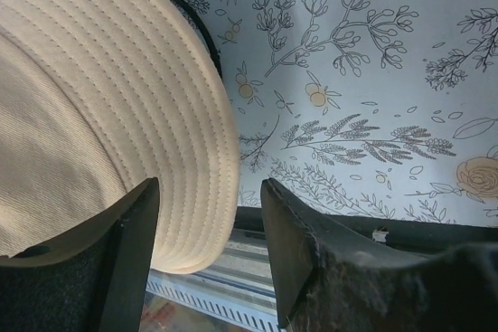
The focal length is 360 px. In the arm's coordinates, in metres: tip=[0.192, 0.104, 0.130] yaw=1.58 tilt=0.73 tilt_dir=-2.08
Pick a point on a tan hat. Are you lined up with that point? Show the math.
Tan hat: pixel (70, 87)
Going straight down, the gripper lands at: (326, 86)
Gap right in the image ≈ -0.062 m
Gap up in the image ≈ 0.033 m
Image right, in the arm's axes = (cos(yaw), sin(yaw)) = (cos(1.58), sin(1.58)) = (-0.009, 1.000)
Image up, in the arm's axes = (-sin(yaw), cos(yaw)) = (-1.000, -0.009)
Move = gap right · image right + gap up · image up = -0.062 · (-0.009, 1.000) + 0.033 · (-1.000, -0.009) = (-0.032, -0.062) m
Goal = tip + move = (0.192, 0.104) + (-0.032, -0.062) = (0.160, 0.042) m
Length of the move = √((-0.032)² + (-0.062)²) = 0.070 m
Lined up (within 0.02 m)? 0.070 ≥ 0.02, so no
